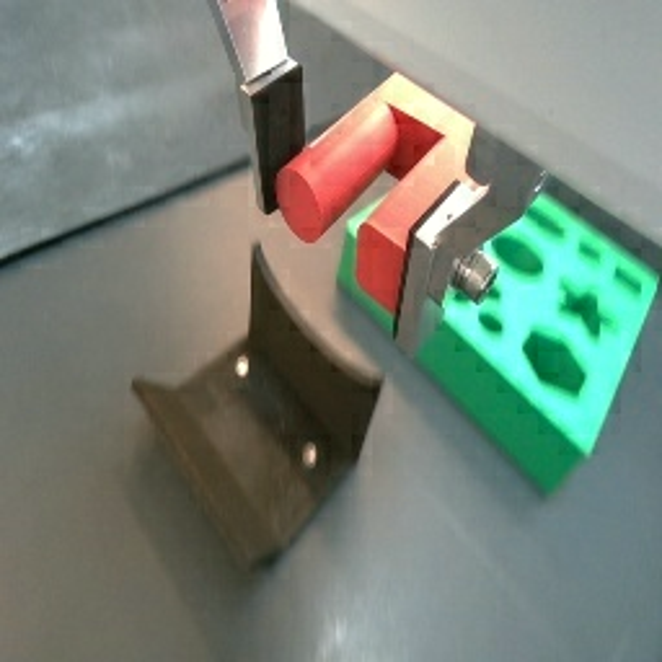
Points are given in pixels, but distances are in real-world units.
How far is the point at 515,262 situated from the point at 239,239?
28.4 centimetres

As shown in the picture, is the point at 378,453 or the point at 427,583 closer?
the point at 427,583

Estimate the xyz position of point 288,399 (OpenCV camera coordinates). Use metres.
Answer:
(-0.027, 0.039, 0.308)

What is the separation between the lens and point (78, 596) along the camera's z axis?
0.738ft

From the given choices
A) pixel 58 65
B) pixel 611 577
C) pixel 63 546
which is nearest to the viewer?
pixel 63 546

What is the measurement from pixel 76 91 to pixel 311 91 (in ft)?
0.934

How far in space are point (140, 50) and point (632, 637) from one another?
55.5cm

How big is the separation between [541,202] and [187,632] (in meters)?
0.461

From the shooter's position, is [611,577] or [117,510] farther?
[611,577]

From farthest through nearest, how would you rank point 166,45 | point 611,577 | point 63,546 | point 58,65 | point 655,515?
point 166,45 > point 58,65 > point 655,515 > point 611,577 > point 63,546

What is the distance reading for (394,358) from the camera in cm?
35.9

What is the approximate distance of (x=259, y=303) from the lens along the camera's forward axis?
0.308 metres

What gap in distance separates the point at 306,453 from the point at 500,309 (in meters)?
0.188

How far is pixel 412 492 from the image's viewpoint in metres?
0.293

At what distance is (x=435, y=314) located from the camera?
0.128 m

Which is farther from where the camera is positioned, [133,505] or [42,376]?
[42,376]

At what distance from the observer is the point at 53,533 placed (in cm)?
23.9

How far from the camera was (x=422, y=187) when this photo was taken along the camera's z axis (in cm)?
14.0

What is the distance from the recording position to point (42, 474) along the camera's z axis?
25.6 cm

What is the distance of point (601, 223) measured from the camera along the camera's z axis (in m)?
0.513

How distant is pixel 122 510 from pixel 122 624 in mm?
51

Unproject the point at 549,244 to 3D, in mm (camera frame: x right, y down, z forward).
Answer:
(229, -66, 406)

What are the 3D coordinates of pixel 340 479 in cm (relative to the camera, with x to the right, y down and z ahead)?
(1.2, 7.8, 28.2)
